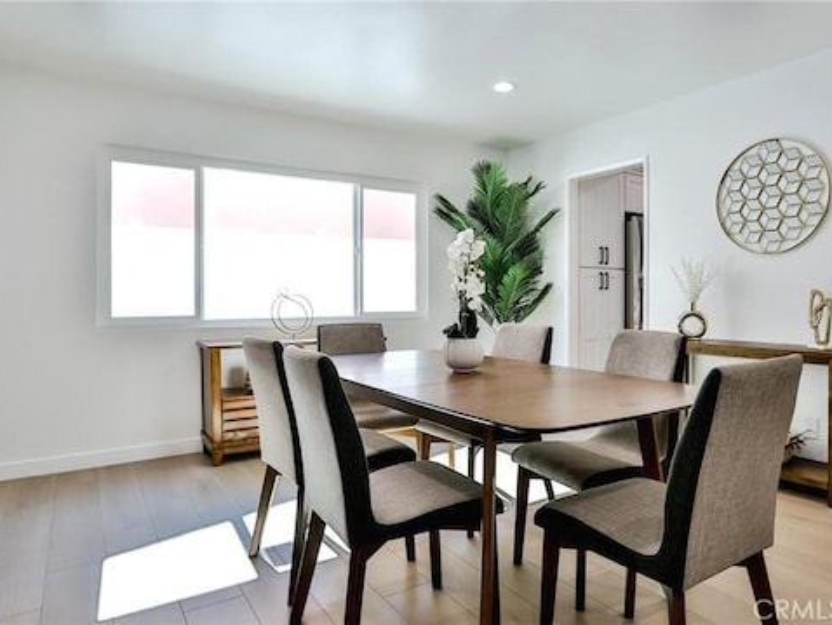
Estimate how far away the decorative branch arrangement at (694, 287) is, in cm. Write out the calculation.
Edge pixels: (693, 258), (693, 311)
Real size ≈ 34.1 cm
Apparent size = 311 - 258 = 53 px
Focal length ≈ 590 px
Distance from the camera = focal length × real size / apparent size = 590 × 34.1 / 53 = 379.6 cm
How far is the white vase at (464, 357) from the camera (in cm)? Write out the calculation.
Edge pixels: (444, 354), (484, 354)
Real size ≈ 15.3 cm
Apparent size = 484 - 444 = 40 px
Distance from the camera = focal length × real size / apparent size = 590 × 15.3 / 40 = 225.7 cm
